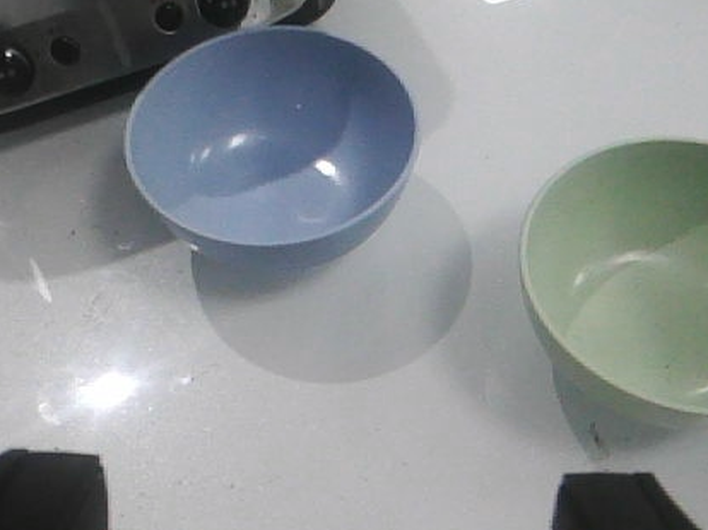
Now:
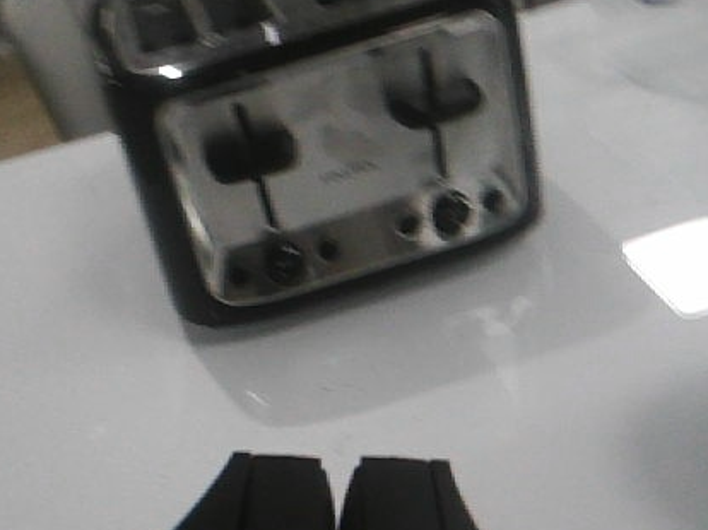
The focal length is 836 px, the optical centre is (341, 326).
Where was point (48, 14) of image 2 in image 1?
out of view
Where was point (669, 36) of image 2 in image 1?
out of view
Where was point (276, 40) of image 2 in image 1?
out of view
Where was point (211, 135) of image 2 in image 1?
out of view
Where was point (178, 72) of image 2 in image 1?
out of view
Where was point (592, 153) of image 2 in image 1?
out of view
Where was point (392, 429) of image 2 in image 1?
[153, 287]
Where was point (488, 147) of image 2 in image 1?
out of view
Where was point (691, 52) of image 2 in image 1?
out of view
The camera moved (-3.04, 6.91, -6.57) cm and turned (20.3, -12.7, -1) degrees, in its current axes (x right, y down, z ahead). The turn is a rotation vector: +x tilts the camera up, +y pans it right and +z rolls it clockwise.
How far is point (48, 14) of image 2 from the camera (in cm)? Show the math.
Match in image 1: out of view, so can't triangulate
Estimated depth ≈ 131.2 cm
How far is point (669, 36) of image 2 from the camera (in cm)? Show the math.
Match in image 1: out of view, so can't triangulate
Estimated depth ≈ 83.0 cm
